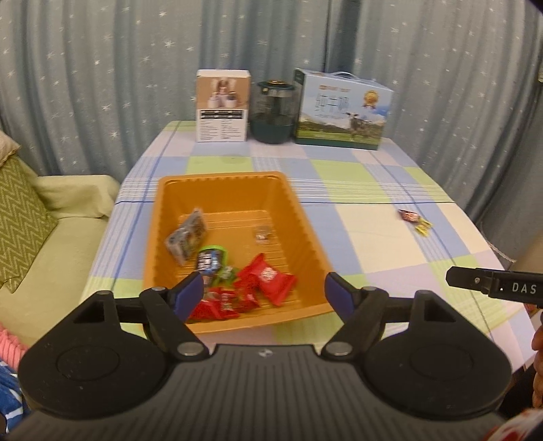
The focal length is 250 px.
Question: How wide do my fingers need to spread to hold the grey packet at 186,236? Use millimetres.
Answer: Roughly 42 mm.

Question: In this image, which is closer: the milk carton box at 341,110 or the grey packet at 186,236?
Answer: The grey packet.

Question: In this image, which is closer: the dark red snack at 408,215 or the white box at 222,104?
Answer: The dark red snack.

